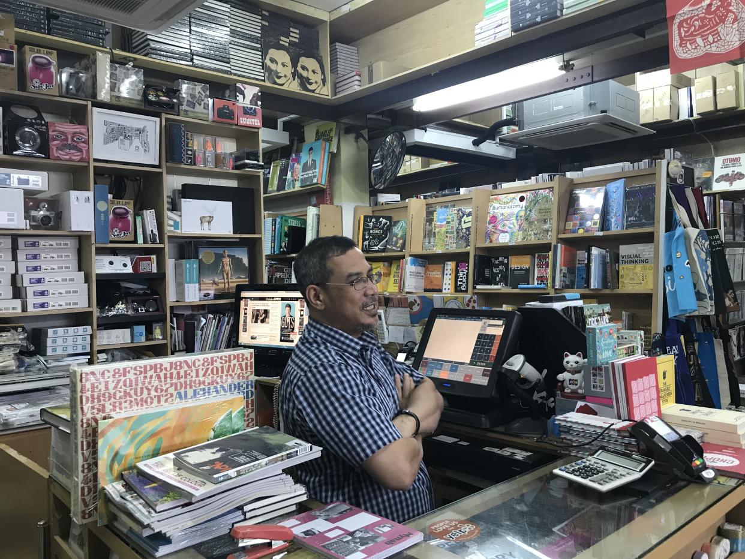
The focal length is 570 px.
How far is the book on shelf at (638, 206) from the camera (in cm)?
375.2
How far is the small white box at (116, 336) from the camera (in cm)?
378.7
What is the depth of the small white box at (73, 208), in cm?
357.2
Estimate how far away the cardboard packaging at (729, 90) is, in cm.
516.8
